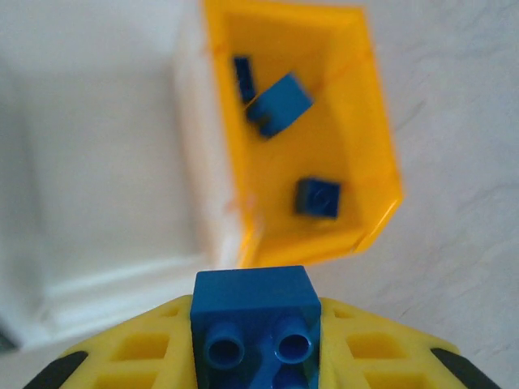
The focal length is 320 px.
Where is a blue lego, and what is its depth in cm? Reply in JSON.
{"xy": [255, 316], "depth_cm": 7.7}
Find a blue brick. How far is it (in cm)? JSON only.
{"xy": [318, 196], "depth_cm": 26.0}
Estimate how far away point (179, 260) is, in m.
0.237
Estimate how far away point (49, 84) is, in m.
0.215
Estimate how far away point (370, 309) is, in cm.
29.6
